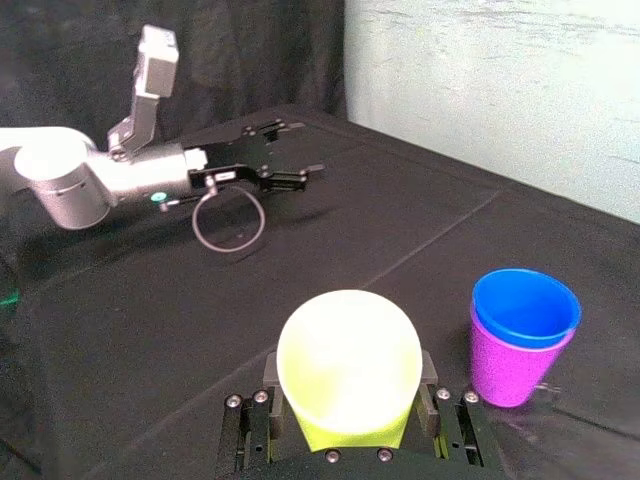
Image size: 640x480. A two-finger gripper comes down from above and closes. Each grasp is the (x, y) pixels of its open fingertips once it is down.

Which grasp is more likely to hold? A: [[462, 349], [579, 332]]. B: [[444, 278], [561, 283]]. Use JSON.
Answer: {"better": "A", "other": "misses"}

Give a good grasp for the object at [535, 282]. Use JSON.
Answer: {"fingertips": [[455, 310], [584, 354]]}

